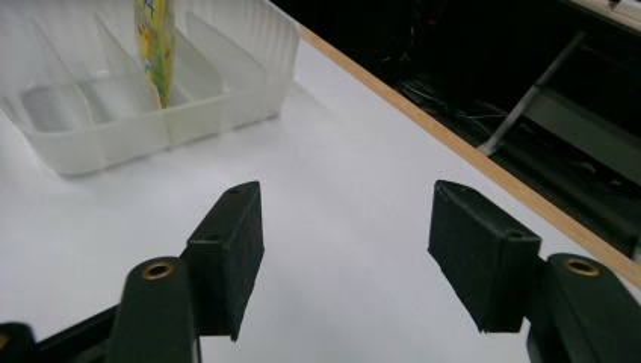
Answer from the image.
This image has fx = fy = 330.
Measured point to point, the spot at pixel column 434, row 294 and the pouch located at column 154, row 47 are 28 cm apart.
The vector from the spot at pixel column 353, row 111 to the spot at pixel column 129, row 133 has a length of 25 cm.
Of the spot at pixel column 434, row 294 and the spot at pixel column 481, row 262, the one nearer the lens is the spot at pixel column 481, row 262.
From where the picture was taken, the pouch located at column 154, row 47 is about 23 cm away.
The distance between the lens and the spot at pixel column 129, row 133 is 24 cm.
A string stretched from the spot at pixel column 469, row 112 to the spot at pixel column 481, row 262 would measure 202 cm.
